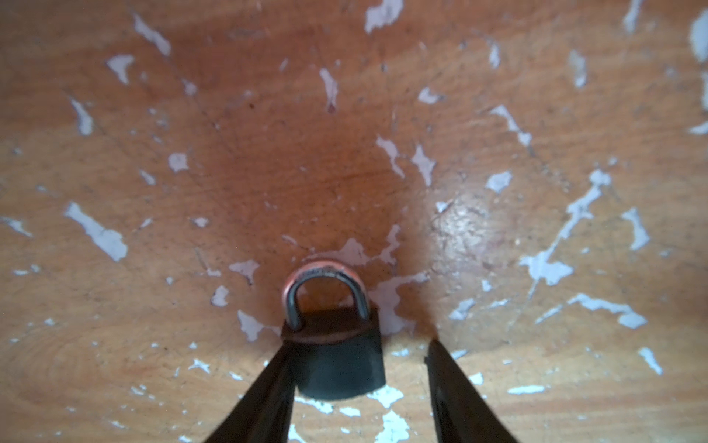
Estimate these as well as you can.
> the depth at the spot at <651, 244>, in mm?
78 mm.
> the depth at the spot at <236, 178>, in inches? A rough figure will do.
3 in.
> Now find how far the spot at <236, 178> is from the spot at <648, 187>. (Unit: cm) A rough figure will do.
12 cm.
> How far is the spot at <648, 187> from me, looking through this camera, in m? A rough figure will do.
0.07 m.
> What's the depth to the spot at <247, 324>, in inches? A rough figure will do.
4 in.
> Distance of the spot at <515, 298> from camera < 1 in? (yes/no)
No.
